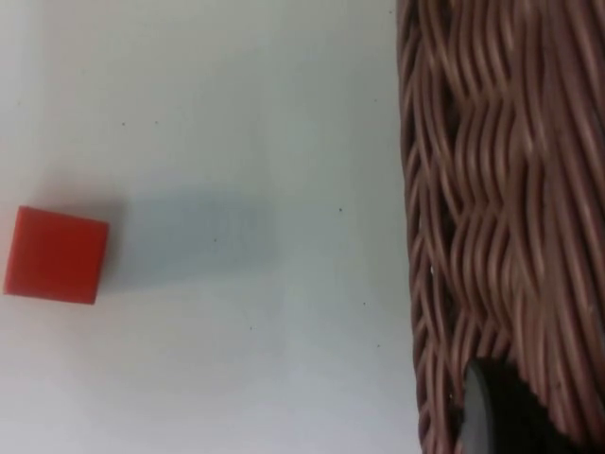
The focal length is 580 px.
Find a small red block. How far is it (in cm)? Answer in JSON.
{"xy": [58, 250], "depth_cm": 20.2}
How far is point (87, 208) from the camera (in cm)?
23.3
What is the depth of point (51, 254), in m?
0.20
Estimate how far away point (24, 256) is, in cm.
19.6
